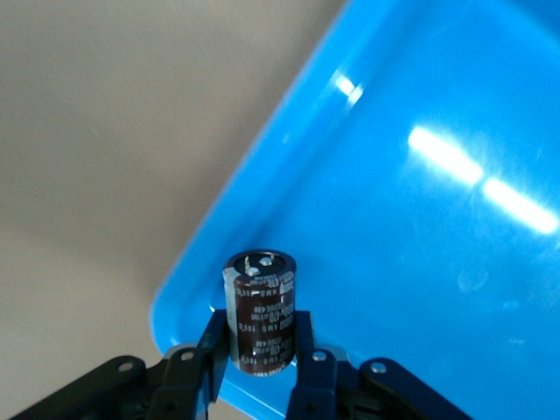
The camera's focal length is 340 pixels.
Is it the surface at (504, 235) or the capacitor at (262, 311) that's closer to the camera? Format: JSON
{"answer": "capacitor at (262, 311)"}
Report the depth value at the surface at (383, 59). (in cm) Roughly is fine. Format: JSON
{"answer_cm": 15}
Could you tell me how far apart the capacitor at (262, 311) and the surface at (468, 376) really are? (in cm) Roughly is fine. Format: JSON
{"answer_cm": 15}
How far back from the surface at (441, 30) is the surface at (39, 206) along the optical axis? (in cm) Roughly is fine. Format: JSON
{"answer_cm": 4}
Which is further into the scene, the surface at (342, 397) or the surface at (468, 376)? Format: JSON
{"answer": "surface at (468, 376)"}
